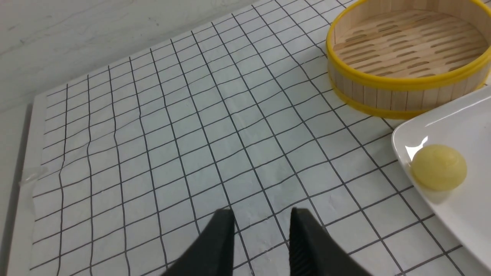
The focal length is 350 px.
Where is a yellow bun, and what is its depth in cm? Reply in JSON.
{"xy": [438, 167], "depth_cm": 37.9}
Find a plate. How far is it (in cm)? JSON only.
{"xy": [468, 215], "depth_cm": 37.6}
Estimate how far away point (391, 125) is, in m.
0.480
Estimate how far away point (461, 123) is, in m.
0.446
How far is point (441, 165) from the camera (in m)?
0.379
